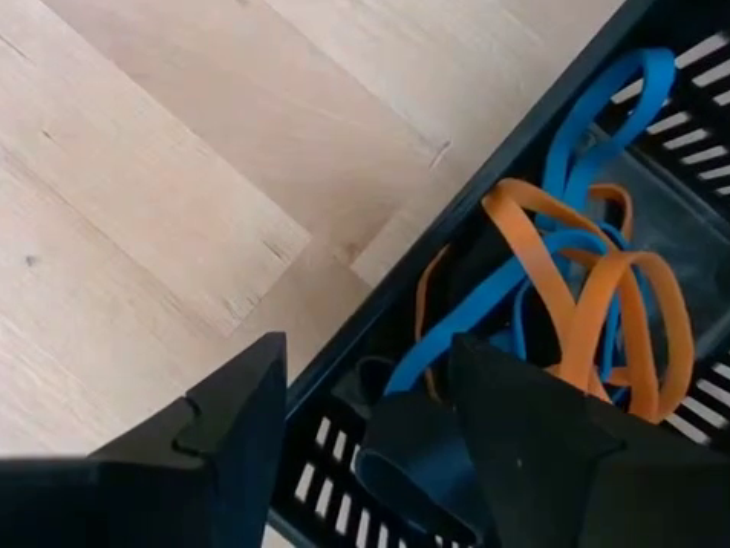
My fingers need to get to the black basket @ (723, 158). Left or right, up or down, forward or back, by how much each?
Right by 9.8 centimeters, then up by 3.7 centimeters, then forward by 4.2 centimeters
